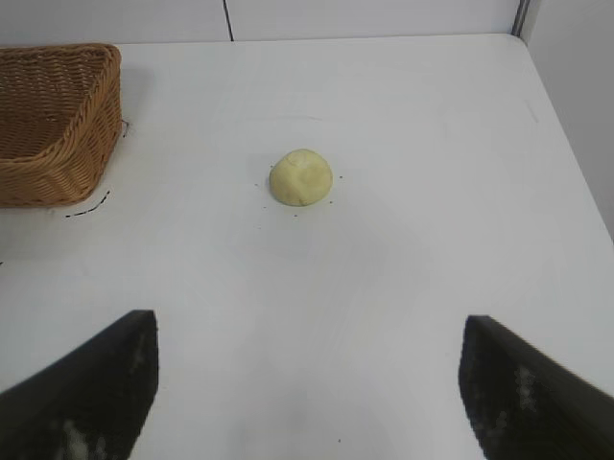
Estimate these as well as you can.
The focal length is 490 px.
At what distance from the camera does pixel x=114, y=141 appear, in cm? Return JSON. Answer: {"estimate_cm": 54.9}
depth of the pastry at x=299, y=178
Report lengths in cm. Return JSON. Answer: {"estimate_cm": 46.8}
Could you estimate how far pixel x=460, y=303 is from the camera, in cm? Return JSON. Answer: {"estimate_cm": 40.2}
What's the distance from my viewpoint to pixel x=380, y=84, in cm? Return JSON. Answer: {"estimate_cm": 62.6}
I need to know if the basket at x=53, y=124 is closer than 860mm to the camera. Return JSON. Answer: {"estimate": true}
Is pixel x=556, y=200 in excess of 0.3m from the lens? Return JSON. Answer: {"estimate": true}
